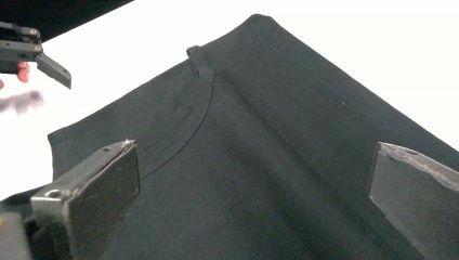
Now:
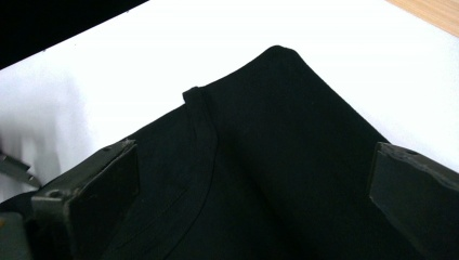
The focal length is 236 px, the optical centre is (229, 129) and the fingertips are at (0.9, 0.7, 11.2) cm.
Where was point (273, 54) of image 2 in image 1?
[254, 20]
